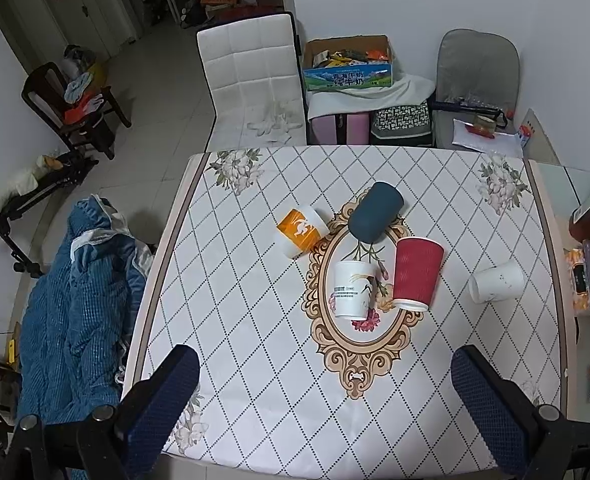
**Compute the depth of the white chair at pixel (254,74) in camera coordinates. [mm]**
Approximately 1175 mm

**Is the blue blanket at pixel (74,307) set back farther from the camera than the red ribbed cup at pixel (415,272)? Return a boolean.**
True

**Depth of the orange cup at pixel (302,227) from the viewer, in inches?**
Approximately 22.4 in

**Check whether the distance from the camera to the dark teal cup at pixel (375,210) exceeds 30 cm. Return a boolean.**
True

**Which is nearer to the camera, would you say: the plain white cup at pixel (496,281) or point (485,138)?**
The plain white cup at pixel (496,281)

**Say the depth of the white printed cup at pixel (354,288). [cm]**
Approximately 50.5 cm

